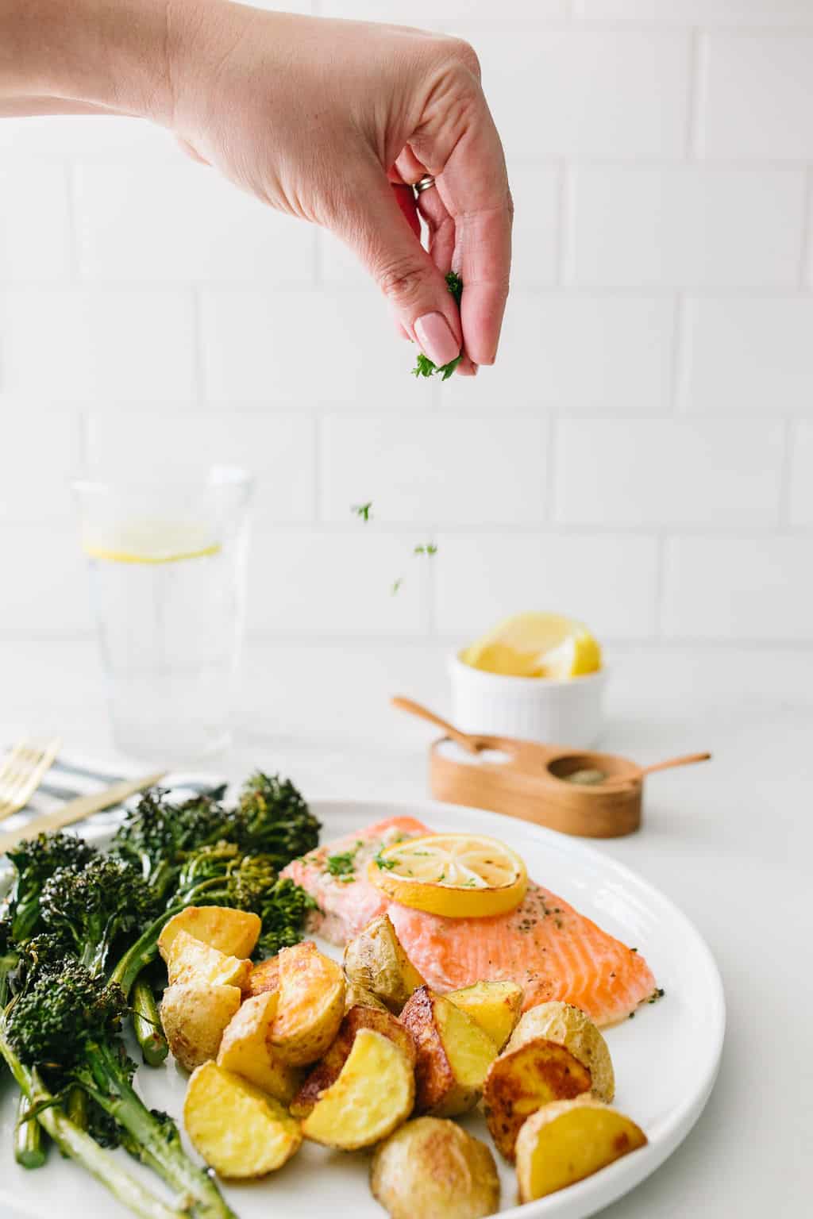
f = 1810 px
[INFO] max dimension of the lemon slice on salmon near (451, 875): 6.1 centimetres
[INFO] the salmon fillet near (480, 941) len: 14.3 centimetres
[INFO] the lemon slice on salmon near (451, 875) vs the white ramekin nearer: the lemon slice on salmon
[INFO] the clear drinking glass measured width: 7.0 centimetres
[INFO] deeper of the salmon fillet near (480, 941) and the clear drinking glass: the clear drinking glass
